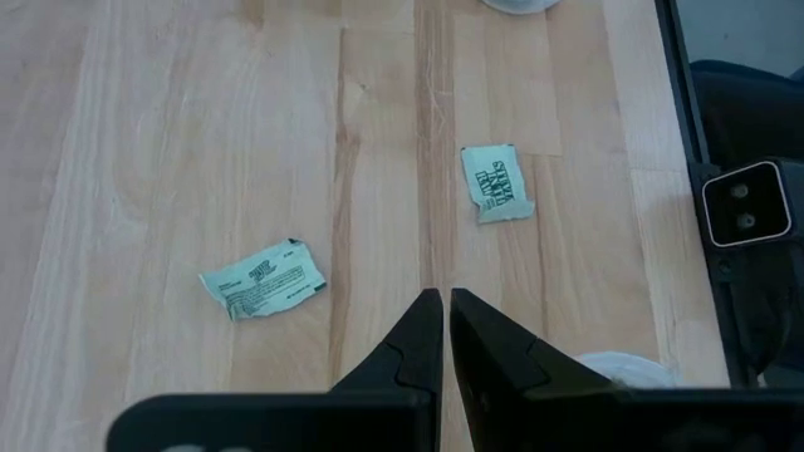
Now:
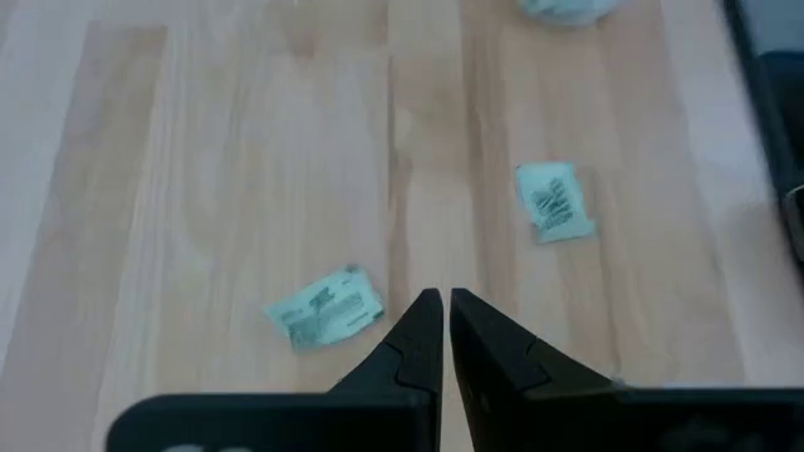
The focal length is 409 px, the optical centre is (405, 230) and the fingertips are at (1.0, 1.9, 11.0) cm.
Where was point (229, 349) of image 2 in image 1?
[162, 319]
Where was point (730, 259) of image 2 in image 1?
[652, 245]
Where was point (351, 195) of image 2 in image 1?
[296, 168]
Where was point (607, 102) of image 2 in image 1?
[551, 90]
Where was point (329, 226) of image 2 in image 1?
[272, 198]
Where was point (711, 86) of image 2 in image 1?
[645, 82]
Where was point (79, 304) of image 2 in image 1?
out of view
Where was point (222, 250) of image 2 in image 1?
[158, 218]
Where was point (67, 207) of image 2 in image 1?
out of view
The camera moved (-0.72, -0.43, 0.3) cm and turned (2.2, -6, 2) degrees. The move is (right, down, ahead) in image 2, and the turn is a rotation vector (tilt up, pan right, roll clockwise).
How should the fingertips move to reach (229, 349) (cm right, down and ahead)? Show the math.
In image 1: (162, 319)
Lens distortion: small, but the shift is too small to rely on once the turn is undone
Depth: about 20.1 cm
Right of the camera = (x - centre x) * depth / focal length = (229 - 405) * 20.1 / 409 = -8.6 cm
Down from the camera = (y - centre y) * depth / focal length = (349 - 230) * 20.1 / 409 = 5.8 cm
Offset = (right, down, depth) - fingertips = (-8.6, 5.8, 20.1) - (1.0, 1.9, 11.0) = (-9.6, 3.9, 9.1) cm
Is that point where the fingertips would close? no
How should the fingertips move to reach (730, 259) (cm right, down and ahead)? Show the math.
In image 1: (652, 245)
Lens distortion: small, but the shift is too small to rely on once the turn is undone
Depth: about 22.8 cm
Right of the camera: about 18.4 cm
Down from the camera: about 1.6 cm
Offset = (right, down, depth) - fingertips = (18.4, 1.6, 22.8) - (1.0, 1.9, 11.0) = (17.4, -0.3, 11.8) cm
Is that point where the fingertips would close? no
